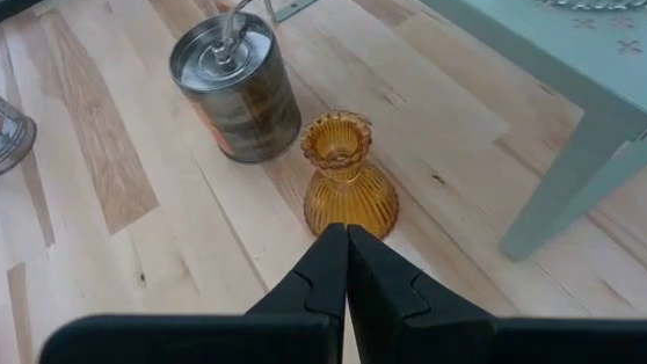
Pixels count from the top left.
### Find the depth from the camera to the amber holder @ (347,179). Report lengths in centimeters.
21.8 cm

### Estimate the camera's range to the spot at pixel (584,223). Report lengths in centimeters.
24.8 cm

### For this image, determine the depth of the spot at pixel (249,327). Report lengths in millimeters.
35 mm

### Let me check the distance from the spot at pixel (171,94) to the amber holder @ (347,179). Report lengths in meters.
0.236 m

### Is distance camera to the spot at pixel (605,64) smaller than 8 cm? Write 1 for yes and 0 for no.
0

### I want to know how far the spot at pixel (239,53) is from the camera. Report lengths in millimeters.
249 mm

